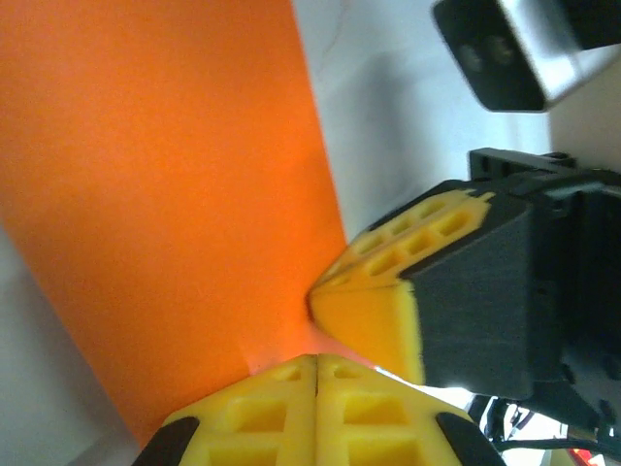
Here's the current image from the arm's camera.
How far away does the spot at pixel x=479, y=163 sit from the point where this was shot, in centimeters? 15.7
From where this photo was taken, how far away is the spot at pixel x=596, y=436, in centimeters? 28.3
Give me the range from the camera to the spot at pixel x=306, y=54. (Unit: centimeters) 11.7
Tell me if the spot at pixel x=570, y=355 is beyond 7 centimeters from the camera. Yes
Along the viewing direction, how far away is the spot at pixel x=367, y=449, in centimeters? 5.8
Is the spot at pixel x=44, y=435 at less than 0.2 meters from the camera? Yes
